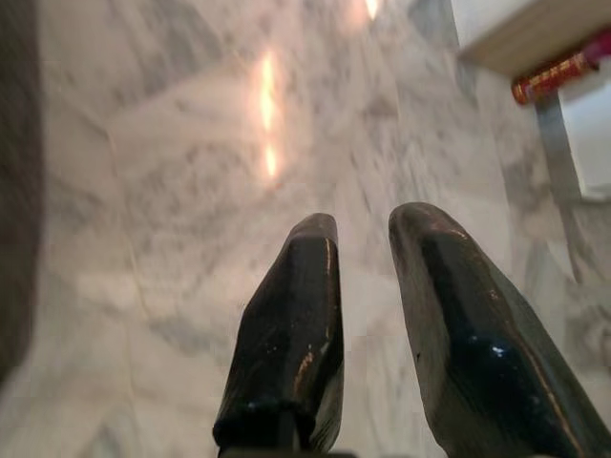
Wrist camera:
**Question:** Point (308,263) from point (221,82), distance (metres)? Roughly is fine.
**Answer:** about 0.84 metres

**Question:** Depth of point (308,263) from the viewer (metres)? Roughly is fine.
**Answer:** about 0.07 metres

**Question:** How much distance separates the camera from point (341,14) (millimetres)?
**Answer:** about 961 millimetres

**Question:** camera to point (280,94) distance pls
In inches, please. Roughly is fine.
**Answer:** about 33 inches

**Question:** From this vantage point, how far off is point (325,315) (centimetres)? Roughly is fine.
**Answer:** about 6 centimetres

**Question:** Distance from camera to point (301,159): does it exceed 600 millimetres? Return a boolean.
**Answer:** true

